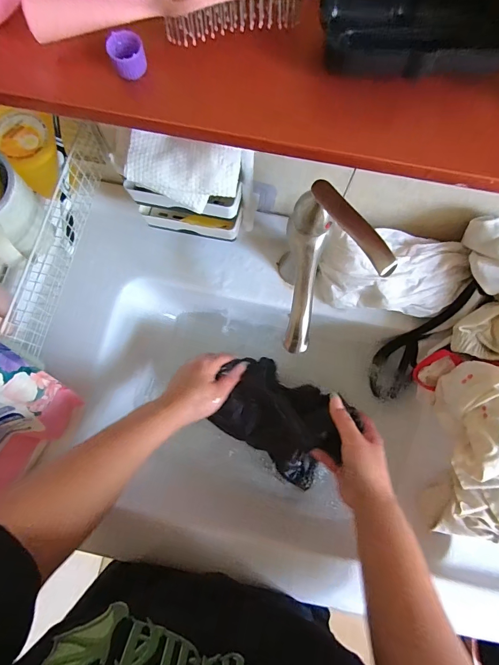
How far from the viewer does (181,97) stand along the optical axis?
228mm

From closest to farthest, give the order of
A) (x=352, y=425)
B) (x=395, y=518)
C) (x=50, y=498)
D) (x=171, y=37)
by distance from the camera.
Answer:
(x=171, y=37) → (x=50, y=498) → (x=395, y=518) → (x=352, y=425)

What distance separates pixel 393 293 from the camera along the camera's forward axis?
0.432 meters

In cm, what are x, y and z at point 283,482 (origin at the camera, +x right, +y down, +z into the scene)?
(5.0, 21.8, 50.5)

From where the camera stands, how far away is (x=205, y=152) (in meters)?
0.294

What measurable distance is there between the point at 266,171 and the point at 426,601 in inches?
18.28

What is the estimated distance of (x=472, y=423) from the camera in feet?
1.247

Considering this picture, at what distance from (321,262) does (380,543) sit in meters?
0.332

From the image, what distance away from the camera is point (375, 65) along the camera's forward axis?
21.3 centimetres

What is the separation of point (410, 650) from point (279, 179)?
1.586 feet

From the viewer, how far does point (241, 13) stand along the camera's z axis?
19.9 cm

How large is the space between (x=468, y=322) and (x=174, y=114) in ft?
1.279

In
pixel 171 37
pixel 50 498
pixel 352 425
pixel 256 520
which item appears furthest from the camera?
pixel 256 520

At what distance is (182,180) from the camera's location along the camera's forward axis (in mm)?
305

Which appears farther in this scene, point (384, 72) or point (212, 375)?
point (212, 375)

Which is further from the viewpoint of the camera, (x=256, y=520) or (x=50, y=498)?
(x=256, y=520)

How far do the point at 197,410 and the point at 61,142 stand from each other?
328mm

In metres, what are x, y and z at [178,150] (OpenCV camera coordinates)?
(-0.062, -0.158, 0.301)

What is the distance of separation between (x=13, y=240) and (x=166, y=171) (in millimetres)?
180

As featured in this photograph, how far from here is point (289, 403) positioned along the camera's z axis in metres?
0.452

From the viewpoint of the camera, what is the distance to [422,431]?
1.668 feet

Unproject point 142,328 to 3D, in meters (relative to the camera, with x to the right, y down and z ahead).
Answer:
(-0.161, -0.006, 0.520)

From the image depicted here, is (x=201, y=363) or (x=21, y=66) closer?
(x=21, y=66)
